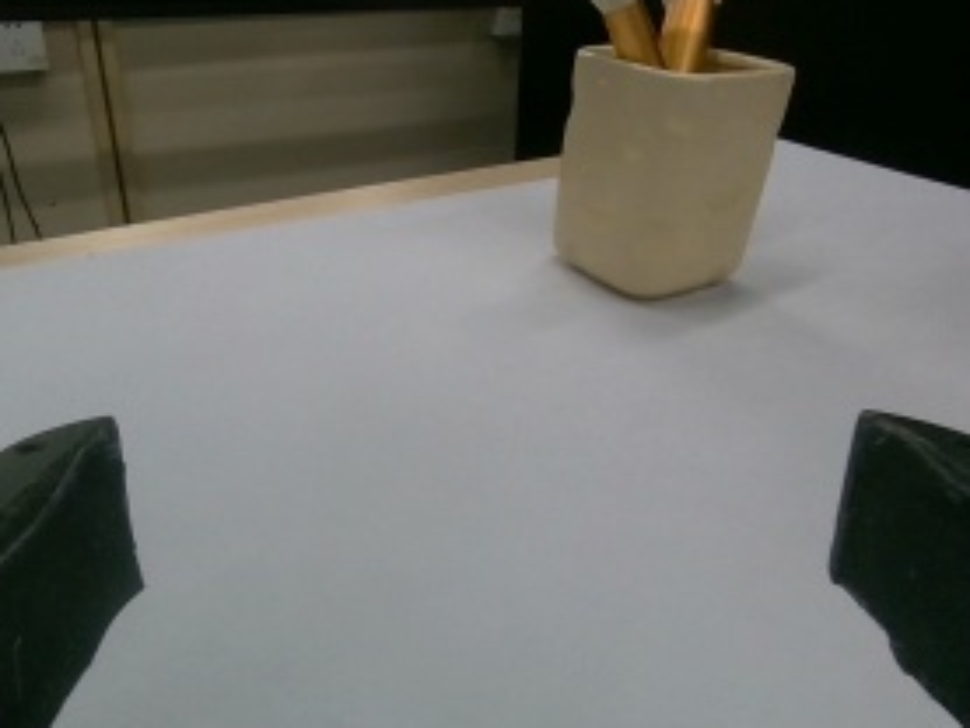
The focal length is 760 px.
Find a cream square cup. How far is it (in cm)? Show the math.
Location: (670, 134)
Edge pixels: (651, 295), (684, 74)
Size in the image = sqrt((684 - 651)^2 + (295 - 74)^2) = 223 px
Real size: about 10.2 cm
Depth = focal length * real size / size in the image = 760 * 10.2 / 223 = 34.8 cm
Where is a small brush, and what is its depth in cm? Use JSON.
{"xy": [632, 8], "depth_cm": 33.4}
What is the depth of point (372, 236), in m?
0.447
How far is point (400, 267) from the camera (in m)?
0.409
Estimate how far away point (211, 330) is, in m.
0.342
